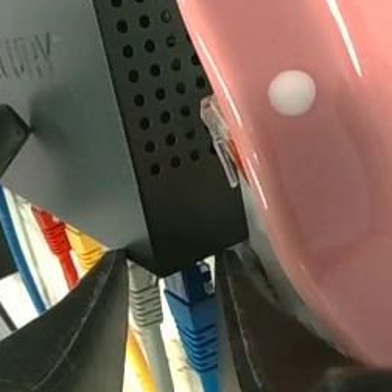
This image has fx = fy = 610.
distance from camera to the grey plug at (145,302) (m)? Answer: ~0.157 meters
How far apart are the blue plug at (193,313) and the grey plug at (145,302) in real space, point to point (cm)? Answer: ~1.6 centimeters
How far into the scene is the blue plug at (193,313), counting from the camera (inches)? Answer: ~5.8 inches
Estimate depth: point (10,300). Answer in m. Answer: ~0.487 meters
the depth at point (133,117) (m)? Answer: ~0.123 meters
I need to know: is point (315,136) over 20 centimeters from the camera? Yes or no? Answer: no
